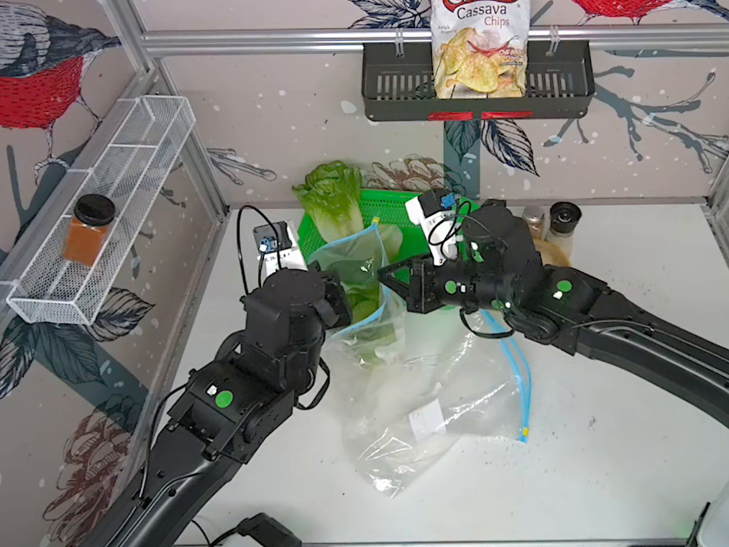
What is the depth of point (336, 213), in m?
1.04
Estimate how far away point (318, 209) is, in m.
1.06
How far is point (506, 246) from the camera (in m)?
0.53
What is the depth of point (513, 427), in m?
0.88
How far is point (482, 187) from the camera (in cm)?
125.8
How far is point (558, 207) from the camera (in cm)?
105.6
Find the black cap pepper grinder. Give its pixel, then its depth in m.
(566, 215), 1.054 m
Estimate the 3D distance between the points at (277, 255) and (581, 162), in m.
0.86
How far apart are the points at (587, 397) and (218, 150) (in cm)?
93.6
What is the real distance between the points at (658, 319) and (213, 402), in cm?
42.5
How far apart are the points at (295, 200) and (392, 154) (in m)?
0.26
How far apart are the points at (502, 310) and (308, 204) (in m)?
0.59
